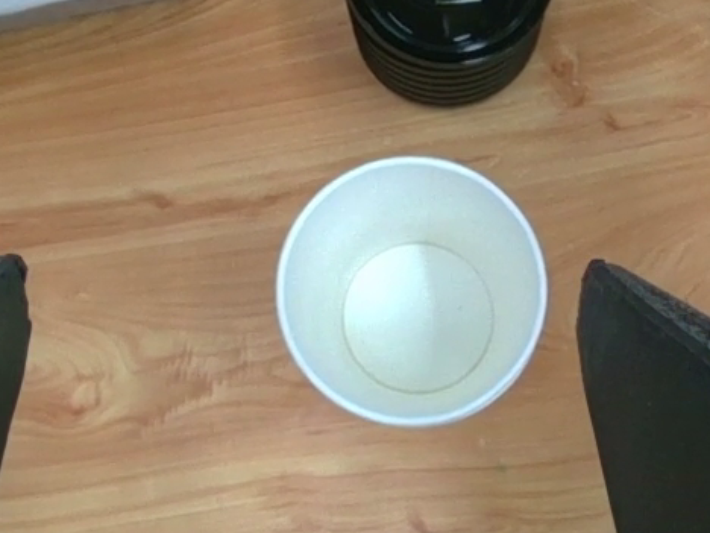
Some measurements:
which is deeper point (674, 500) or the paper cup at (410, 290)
paper cup at (410, 290)
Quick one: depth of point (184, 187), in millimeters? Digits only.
493
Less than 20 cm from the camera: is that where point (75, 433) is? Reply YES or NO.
NO
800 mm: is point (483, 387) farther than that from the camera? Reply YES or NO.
NO
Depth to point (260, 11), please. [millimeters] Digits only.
506
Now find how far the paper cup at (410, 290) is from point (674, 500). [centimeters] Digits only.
30.1
